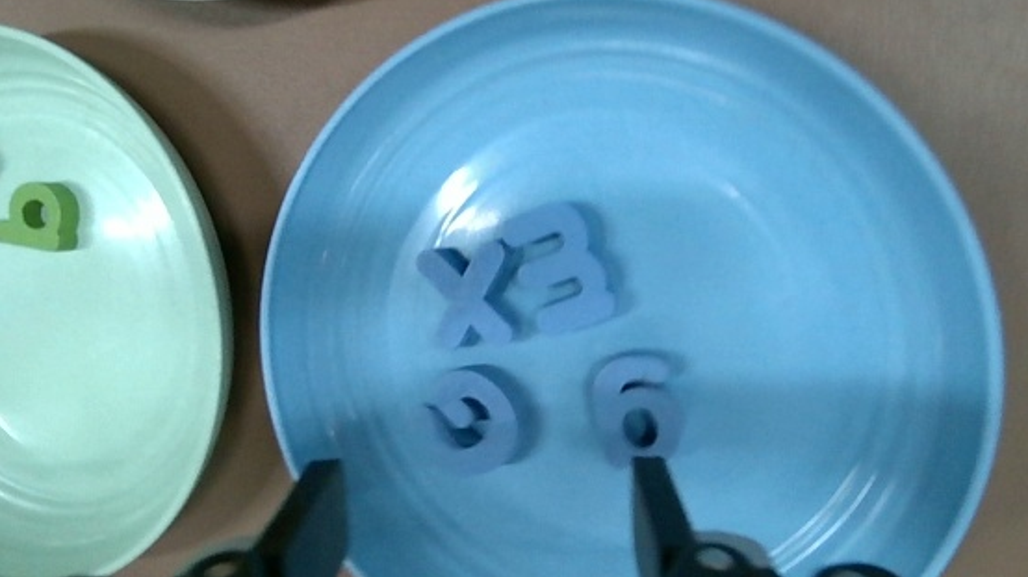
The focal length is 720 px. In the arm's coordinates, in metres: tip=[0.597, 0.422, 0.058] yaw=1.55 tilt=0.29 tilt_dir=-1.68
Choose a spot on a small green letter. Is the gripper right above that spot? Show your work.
Small green letter: pixel (45, 212)
Spot straight below the gripper: (549, 405)
Gap right in the image ≈ -0.192 m
Gap up in the image ≈ 0.056 m
Image right, in the arm's axes = (cos(yaw), sin(yaw)) = (cos(1.55), sin(1.55)) = (0.021, 1.000)
Image up, in the arm's axes = (-sin(yaw), cos(yaw)) = (-1.000, 0.021)
Move = gap right × image right + gap up × image up = -0.192 × (0.021, 1.000) + 0.056 × (-1.000, 0.021) = (-0.060, -0.191) m
New position = tip + move = (0.597, 0.422) + (-0.060, -0.191) = (0.537, 0.231) m
Distance to move = √((-0.060)² + (-0.191)²) = 0.200 m
Lined up (within 0.02 m)? 0.200 ≥ 0.02, so no
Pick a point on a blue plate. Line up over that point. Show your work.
Blue plate: pixel (783, 249)
Spot straight below the gripper: (549, 405)
Gap right in the image ≈ 0.066 m
Gap up in the image ≈ 0.049 m
Image right, in the arm's axes = (cos(yaw), sin(yaw)) = (cos(1.55), sin(1.55)) = (0.021, 1.000)
Image up, in the arm's axes = (-sin(yaw), cos(yaw)) = (-1.000, 0.021)
Move = gap right × image right + gap up × image up = 0.066 × (0.021, 1.000) + 0.049 × (-1.000, 0.021) = (-0.048, 0.067) m
New position = tip + move = (0.597, 0.422) + (-0.048, 0.067) = (0.549, 0.489) m
Distance to move = √((-0.048)² + 0.067²) = 0.082 m
Lined up before the move (within 0.02 m)? 0.082 ≥ 0.02, so no
